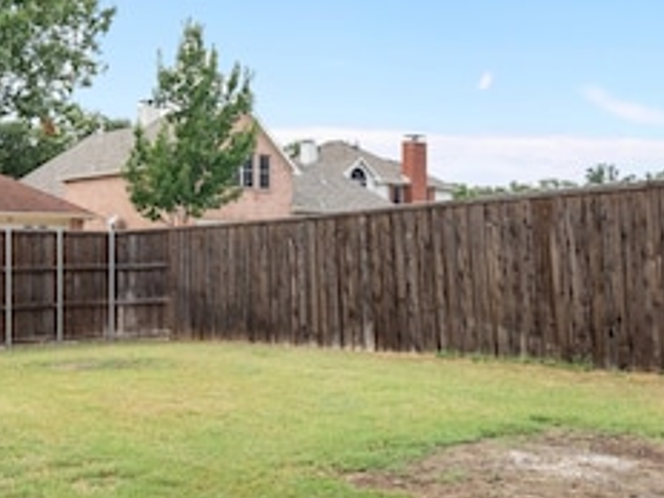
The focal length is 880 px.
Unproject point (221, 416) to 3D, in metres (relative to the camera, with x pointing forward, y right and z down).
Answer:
(6.58, -0.85, 1.25)

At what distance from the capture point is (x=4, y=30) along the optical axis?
1820 cm

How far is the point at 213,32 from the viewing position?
23.0m

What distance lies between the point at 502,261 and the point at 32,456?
21.5ft

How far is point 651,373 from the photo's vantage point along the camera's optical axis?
9.15m

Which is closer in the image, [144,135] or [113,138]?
[144,135]

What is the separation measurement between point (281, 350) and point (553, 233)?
403 centimetres

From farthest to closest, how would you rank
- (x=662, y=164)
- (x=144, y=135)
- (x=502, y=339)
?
1. (x=662, y=164)
2. (x=144, y=135)
3. (x=502, y=339)

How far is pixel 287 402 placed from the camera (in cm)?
731

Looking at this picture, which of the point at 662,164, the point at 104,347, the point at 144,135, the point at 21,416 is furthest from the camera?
the point at 662,164

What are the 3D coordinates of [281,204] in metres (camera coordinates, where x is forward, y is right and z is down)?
(29.59, -1.81, -1.49)

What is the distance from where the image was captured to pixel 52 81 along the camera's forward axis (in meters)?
20.2

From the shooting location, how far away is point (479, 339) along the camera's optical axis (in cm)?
1065

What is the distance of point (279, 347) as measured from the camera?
12.5 metres

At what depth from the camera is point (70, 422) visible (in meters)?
6.34

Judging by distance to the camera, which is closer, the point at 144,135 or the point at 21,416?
the point at 21,416

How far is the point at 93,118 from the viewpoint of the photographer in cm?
3629

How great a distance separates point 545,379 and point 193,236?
6.95m

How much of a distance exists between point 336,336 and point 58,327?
179 inches

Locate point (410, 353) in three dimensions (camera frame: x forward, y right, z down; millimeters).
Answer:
(11289, 914, 1299)

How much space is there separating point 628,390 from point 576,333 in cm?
171

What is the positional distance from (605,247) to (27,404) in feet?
19.6
